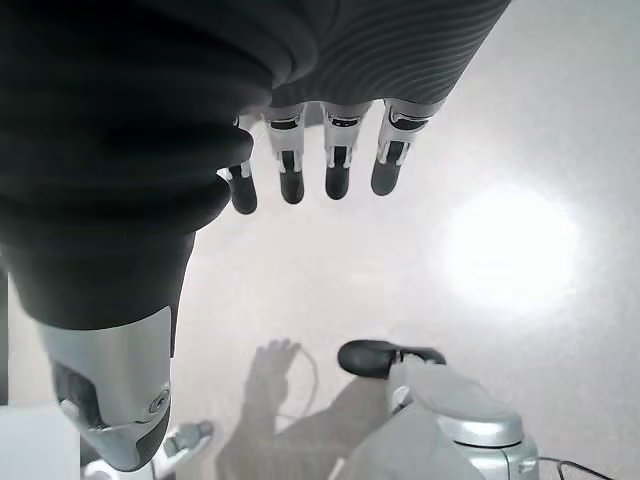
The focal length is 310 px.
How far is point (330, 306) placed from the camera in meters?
0.600

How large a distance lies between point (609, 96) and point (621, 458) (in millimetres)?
546

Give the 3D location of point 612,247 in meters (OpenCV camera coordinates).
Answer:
(0.446, 0.007, 0.457)

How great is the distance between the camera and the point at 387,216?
1.931 ft

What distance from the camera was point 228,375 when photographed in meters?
0.648

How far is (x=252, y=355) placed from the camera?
0.637 m

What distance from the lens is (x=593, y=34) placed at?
0.515 metres

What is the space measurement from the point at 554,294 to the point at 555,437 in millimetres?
208

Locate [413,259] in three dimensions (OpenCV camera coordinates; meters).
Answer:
(0.179, 0.031, 0.559)

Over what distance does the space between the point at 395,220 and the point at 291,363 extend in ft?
1.133

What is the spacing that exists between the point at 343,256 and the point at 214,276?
0.307 meters

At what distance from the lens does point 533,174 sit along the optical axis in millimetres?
511

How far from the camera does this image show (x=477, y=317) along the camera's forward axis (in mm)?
506

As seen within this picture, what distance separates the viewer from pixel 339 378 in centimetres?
57.1

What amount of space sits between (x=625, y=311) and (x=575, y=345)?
83 millimetres

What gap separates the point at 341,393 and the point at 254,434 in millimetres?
201

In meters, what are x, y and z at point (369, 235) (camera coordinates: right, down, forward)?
(0.106, -0.013, 0.596)

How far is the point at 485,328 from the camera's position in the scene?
1.639ft
